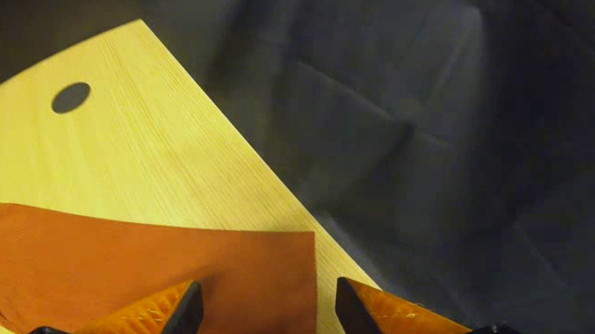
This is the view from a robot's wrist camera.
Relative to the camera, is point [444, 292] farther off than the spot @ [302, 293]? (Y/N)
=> Y
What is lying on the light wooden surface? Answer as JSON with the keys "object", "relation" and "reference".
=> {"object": "orange cloth", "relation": "on", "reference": "light wooden surface"}
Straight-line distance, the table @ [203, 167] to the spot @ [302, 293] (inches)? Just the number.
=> 5.4
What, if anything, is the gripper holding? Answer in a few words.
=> Nothing
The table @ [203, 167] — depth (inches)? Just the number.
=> 9.0
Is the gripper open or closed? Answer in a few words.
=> It is open
